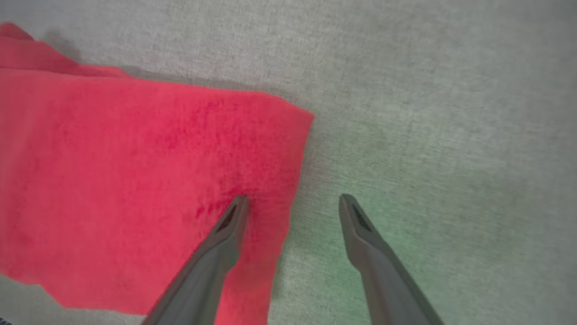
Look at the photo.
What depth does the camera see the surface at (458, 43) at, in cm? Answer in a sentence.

It's roughly 11.9 centimeters from the lens.

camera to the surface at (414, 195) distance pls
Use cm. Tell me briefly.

Roughly 11.7 centimeters from the viewpoint.

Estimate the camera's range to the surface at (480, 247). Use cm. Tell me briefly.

Close to 11.2 centimeters.

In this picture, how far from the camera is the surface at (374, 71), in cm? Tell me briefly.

About 12.3 centimeters from the camera.

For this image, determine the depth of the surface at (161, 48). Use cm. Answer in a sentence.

I'd estimate 14.0 centimeters.

